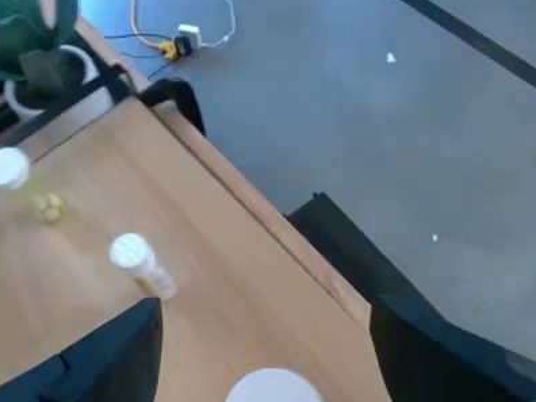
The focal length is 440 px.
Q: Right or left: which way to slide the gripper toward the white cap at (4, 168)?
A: left
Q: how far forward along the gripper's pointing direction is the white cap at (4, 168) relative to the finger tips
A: about 0.164 meters
